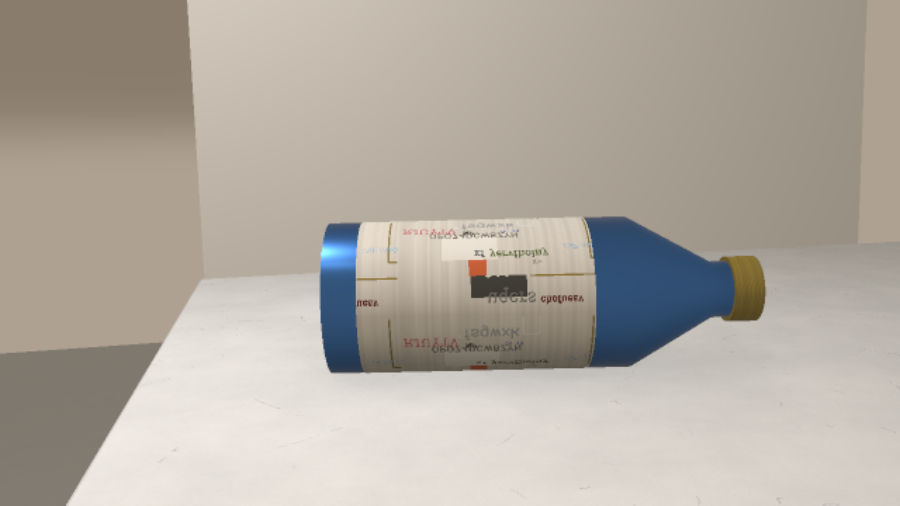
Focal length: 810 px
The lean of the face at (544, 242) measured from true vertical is 50°.
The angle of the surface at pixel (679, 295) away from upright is 3°.
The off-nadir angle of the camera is 83°.
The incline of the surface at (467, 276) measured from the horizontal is 67°.
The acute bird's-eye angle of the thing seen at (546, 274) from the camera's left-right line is 0°.
